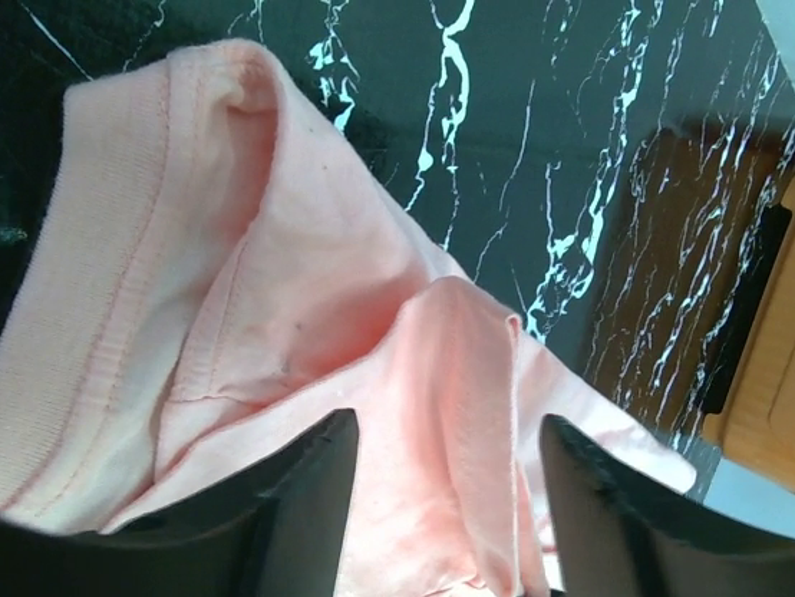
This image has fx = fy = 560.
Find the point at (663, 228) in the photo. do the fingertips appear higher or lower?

lower

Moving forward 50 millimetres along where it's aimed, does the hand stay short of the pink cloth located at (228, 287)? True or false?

false

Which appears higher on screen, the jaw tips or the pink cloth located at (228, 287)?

the pink cloth located at (228, 287)

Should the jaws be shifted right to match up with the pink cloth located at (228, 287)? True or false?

false

